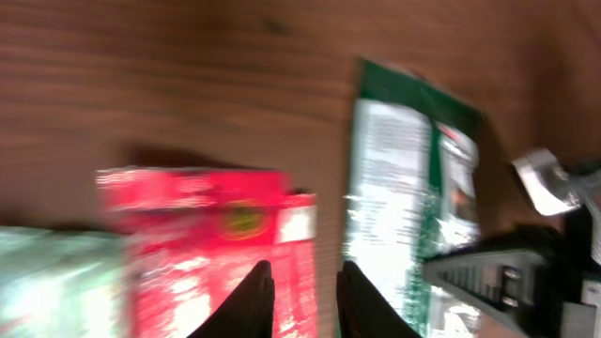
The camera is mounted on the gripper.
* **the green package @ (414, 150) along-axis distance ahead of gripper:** 19 cm
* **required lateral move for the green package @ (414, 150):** Right
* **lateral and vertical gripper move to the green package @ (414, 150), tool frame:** 10 cm right, then 4 cm down
